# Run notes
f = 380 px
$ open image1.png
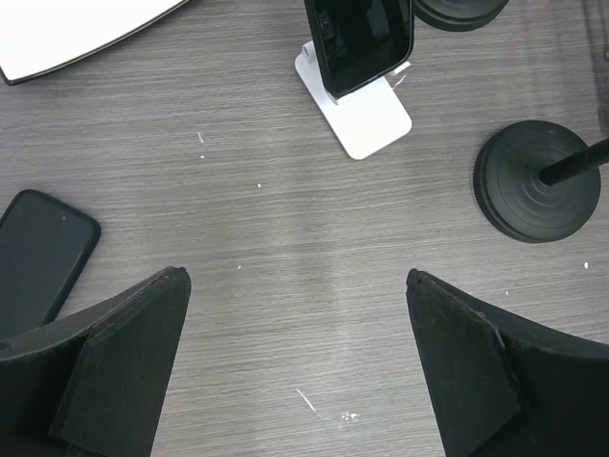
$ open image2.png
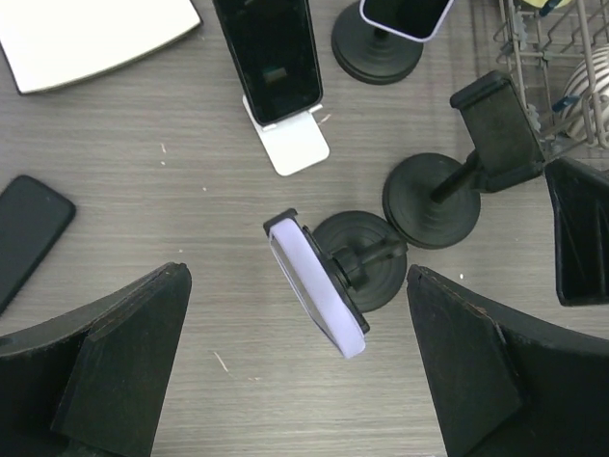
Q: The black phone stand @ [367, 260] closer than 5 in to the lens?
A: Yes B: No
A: B: No
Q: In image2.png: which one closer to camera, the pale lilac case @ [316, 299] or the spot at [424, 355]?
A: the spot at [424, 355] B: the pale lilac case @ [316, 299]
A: A: the spot at [424, 355]
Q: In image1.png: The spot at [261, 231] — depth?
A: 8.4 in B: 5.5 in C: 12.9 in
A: C: 12.9 in
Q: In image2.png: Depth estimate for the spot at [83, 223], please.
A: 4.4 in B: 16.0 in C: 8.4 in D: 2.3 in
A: B: 16.0 in
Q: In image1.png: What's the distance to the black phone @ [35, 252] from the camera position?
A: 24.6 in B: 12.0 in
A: B: 12.0 in
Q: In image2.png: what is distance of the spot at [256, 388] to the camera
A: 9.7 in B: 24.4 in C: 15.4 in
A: C: 15.4 in
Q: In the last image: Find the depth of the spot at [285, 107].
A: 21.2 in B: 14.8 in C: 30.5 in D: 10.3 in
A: B: 14.8 in
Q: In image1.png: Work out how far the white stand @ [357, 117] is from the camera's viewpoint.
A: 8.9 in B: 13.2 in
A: B: 13.2 in
